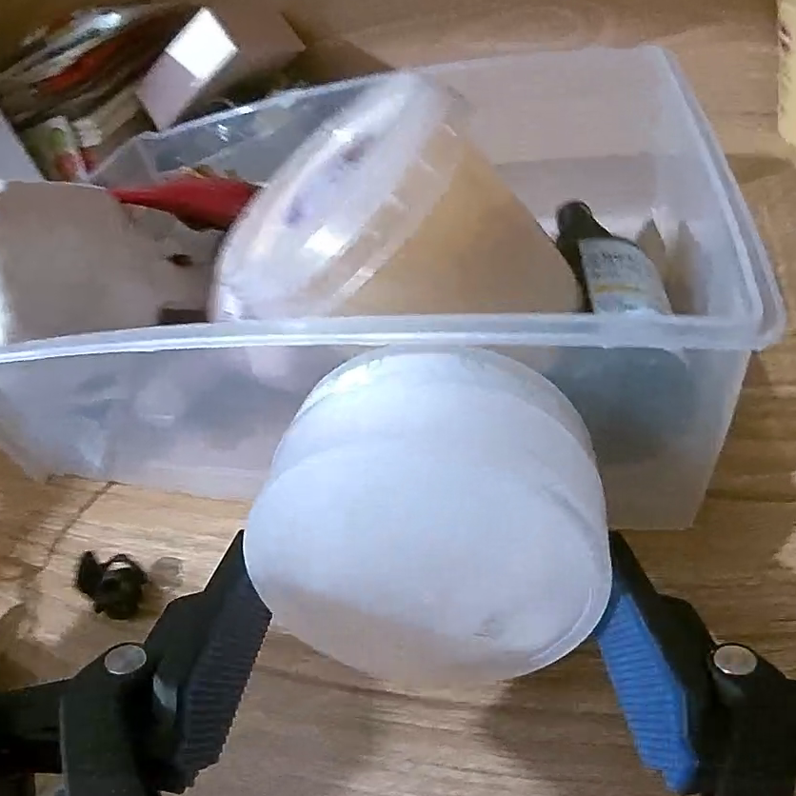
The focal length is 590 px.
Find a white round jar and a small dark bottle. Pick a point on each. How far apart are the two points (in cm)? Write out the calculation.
White round jar: at (437, 518), depth: about 8.8 cm
Small dark bottle: at (612, 260), depth: about 14.9 cm
Difference in the image plane: about 7.3 cm
Depth difference = 14.9 - 8.8 = 6.1 cm
Distance = sqrt(difference in the image plane^2 + depth difference^2) = sqrt(7.3^2 + 6.1^2) = 9.5 cm
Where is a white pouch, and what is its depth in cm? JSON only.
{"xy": [56, 260], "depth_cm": 13.3}
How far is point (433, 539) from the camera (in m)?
0.089
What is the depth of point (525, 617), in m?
0.095
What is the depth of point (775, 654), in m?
0.111
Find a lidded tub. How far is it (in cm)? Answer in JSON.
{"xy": [358, 221], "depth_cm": 10.3}
